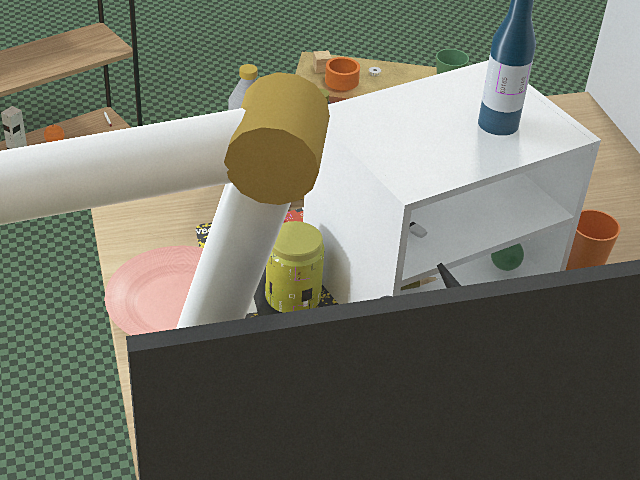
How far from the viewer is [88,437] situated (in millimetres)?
2468

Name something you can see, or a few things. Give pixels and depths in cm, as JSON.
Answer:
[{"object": "jar", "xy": [295, 268], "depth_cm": 157.0}, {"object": "ball", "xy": [508, 257], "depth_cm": 169.0}]

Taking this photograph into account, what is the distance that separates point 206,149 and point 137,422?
0.271 m

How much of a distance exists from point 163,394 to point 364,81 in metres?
1.996

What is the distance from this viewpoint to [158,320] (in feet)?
5.277

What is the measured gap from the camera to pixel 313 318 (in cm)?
97.8

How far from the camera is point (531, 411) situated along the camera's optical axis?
115.4cm

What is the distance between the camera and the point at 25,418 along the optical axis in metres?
2.501

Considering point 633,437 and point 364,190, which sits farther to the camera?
point 364,190

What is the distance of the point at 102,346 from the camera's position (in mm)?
2691

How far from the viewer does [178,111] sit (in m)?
3.521

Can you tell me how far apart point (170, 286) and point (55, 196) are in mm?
645

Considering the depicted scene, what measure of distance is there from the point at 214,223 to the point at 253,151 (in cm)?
14.3

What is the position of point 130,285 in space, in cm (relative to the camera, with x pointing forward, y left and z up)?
(165.4, 29.6, -7.1)

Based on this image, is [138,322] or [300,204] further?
[300,204]

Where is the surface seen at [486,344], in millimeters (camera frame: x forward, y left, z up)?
(1059, -166, -105)

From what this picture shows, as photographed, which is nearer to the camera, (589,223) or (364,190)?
(364,190)

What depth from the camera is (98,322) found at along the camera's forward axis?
108.47 inches
